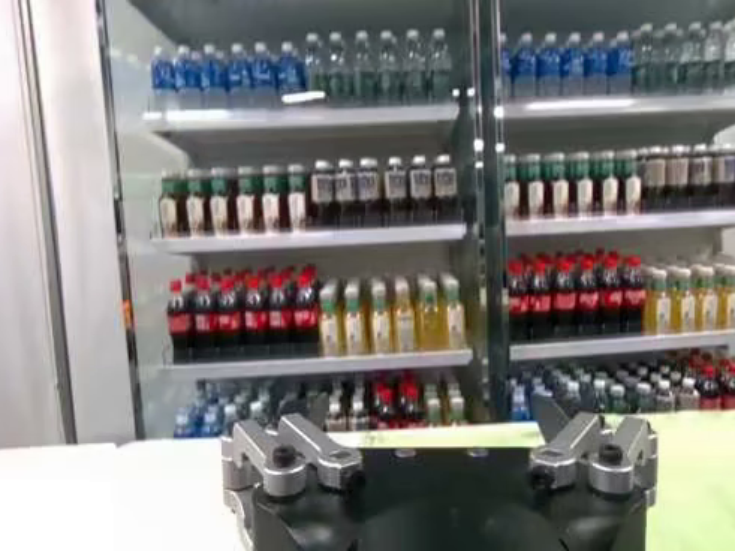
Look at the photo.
1. Between the spot at pixel <27, 379> and the spot at pixel <527, 78>, which is at greater depth?
spot at pixel <27, 379>
2. What's the depth to the spot at pixel <228, 256>? Answer in meters. Digits only.
1.73
3. The spot at pixel <11, 431> vs the spot at pixel <662, 289>: how much deeper into the scene is the first? Answer in meters. Digits only.
0.72
